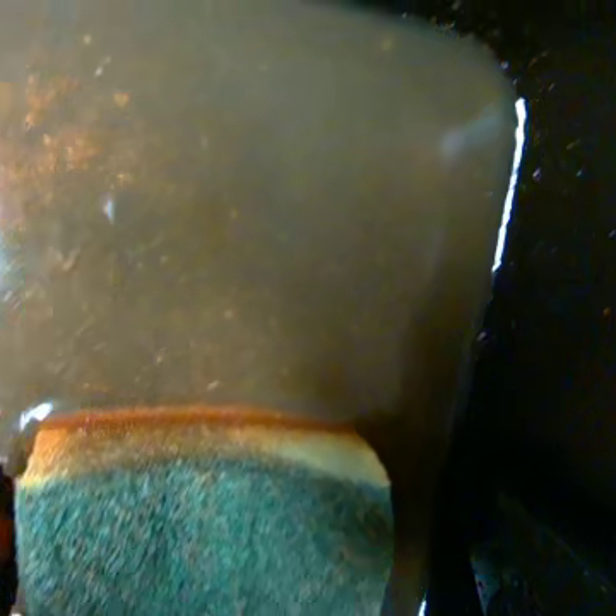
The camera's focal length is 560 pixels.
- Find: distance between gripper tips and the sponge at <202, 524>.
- about 0.4 inches
